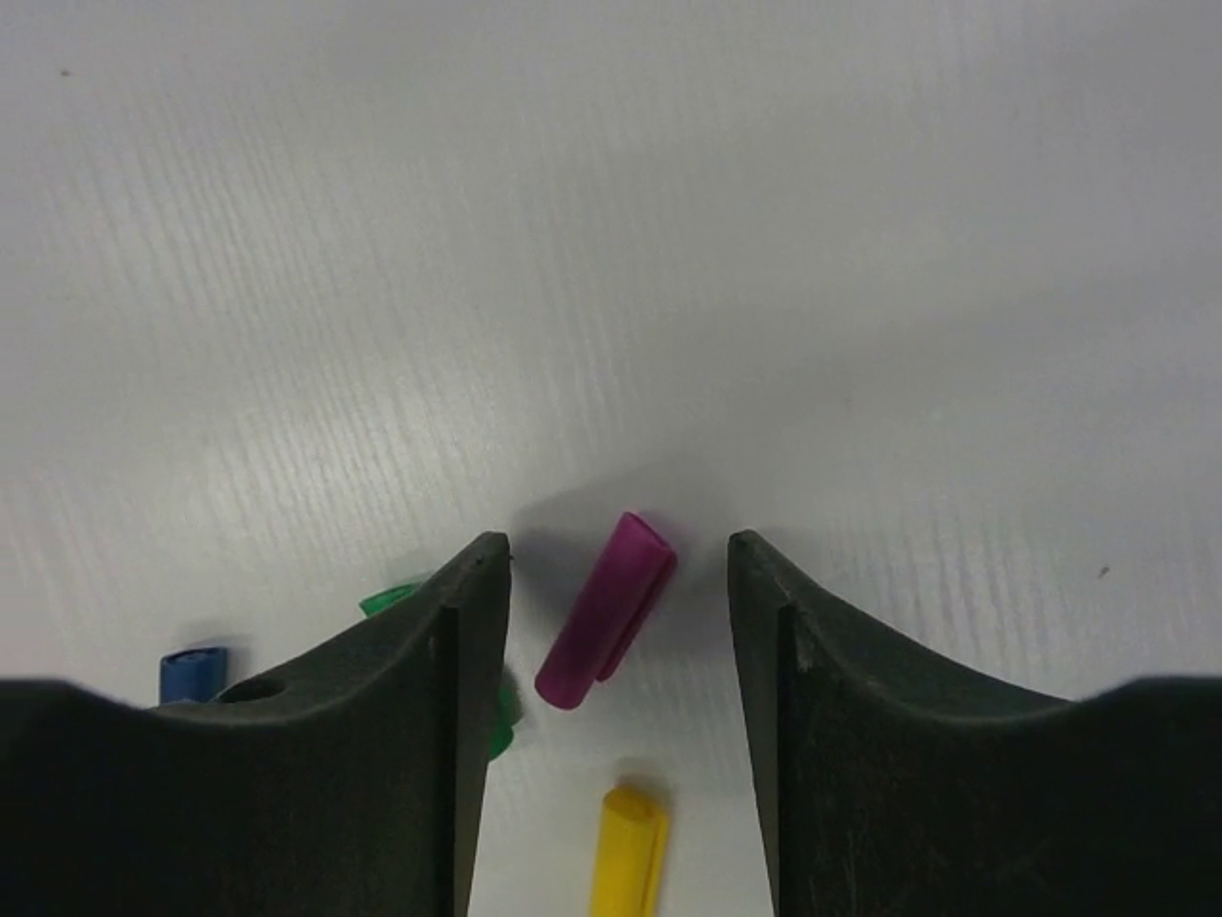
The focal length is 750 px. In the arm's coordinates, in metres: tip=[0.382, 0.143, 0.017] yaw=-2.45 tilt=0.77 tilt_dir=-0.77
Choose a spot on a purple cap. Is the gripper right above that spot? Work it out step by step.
Purple cap: pixel (634, 568)
Going straight down, the gripper lands at: (617, 548)
Offset right in the image ≈ 0.004 m
Offset up in the image ≈ -0.003 m
Image right, in the arm's axes = (cos(yaw), sin(yaw)) = (cos(-2.45), sin(-2.45)) = (-0.770, -0.638)
Image up, in the arm's axes = (-sin(yaw), cos(yaw)) = (0.638, -0.770)
Move = offset right × image right + offset up × image up = 0.004 × (-0.770, -0.638) + (-0.003) × (0.638, -0.770) = (-0.005, 0.000) m
Target = tip + move = (0.382, 0.143) + (-0.005, 0.000) = (0.377, 0.143) m
Length of the move = √((-0.005)² + 0.000²) = 0.005 m
Lined up (within 0.02 m)? 0.005 < 0.02, so yes
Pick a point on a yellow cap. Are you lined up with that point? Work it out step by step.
Yellow cap: pixel (634, 830)
Going straight down, the gripper lands at: (617, 548)
Offset right in the image ≈ 0.004 m
Offset up in the image ≈ -0.059 m
Image right, in the arm's axes = (cos(yaw), sin(yaw)) = (cos(-2.45), sin(-2.45)) = (-0.770, -0.638)
Image up, in the arm's axes = (-sin(yaw), cos(yaw)) = (0.638, -0.770)
Move = offset right × image right + offset up × image up = 0.004 × (-0.770, -0.638) + (-0.059) × (0.638, -0.770) = (-0.041, 0.043) m
Target = tip + move = (0.382, 0.143) + (-0.041, 0.043) = (0.341, 0.186) m
Length of the move = √((-0.041)² + 0.043²) = 0.059 m
Lined up (within 0.02 m)? 0.059 ≥ 0.02, so no
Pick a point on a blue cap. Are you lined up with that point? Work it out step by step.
Blue cap: pixel (193, 673)
Going straight down, the gripper lands at: (617, 548)
Offset right in the image ≈ -0.089 m
Offset up in the image ≈ -0.028 m
Image right, in the arm's axes = (cos(yaw), sin(yaw)) = (cos(-2.45), sin(-2.45)) = (-0.770, -0.638)
Image up, in the arm's axes = (-sin(yaw), cos(yaw)) = (0.638, -0.770)
Move = offset right × image right + offset up × image up = -0.089 × (-0.770, -0.638) + (-0.028) × (0.638, -0.770) = (0.051, 0.078) m
Target = tip + move = (0.382, 0.143) + (0.051, 0.078) = (0.433, 0.221) m
Length of the move = √(0.051² + 0.078²) = 0.093 m
Lined up (within 0.02 m)? 0.093 ≥ 0.02, so no
